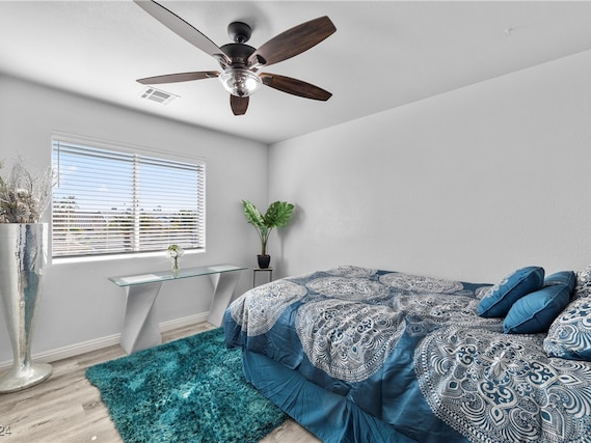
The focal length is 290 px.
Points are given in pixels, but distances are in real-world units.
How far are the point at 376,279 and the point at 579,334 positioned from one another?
165 centimetres

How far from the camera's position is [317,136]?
3853 mm

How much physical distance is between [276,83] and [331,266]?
240 cm

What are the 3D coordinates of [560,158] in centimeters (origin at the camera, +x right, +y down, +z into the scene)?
(202, -48, 227)

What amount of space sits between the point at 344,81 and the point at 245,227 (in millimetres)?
2431

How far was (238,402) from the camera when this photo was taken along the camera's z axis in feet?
6.53

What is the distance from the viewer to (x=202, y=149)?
3.66 m

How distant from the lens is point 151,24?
5.76 ft

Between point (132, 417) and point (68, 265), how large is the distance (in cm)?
163

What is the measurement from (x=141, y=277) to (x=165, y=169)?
1.31 meters

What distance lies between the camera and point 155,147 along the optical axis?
10.6ft

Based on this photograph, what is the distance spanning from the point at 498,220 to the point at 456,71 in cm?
131

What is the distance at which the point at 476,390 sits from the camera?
3.85ft

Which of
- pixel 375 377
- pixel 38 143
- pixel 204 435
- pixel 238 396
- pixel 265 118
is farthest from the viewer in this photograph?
pixel 265 118

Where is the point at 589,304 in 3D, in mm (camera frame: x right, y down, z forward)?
(1238, 351, 1255)

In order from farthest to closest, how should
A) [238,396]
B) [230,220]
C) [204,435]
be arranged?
[230,220]
[238,396]
[204,435]

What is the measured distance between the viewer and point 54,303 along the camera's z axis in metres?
2.58

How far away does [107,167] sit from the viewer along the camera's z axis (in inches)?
115

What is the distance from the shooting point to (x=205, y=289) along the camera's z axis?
3670 millimetres

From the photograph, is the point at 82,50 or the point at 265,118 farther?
the point at 265,118

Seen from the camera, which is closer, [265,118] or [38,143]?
[38,143]

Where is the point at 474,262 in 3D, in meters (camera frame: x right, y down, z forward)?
(1.61, 0.38, 2.65)
